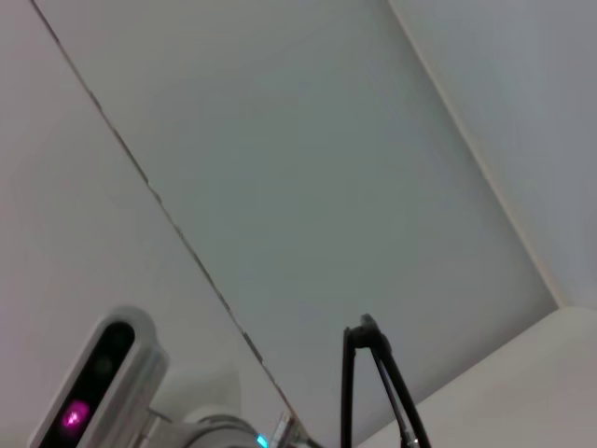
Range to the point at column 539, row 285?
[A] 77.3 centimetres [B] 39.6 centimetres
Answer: [A]
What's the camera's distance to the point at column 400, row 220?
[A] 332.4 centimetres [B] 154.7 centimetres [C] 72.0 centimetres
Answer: [C]
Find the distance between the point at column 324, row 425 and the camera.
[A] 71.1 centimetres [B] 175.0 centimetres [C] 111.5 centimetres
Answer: [A]
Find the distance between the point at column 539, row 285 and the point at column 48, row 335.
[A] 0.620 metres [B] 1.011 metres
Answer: [A]
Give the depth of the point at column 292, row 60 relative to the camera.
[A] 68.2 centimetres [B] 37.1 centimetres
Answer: [A]
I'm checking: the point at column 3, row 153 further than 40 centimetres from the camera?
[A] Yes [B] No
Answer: [A]
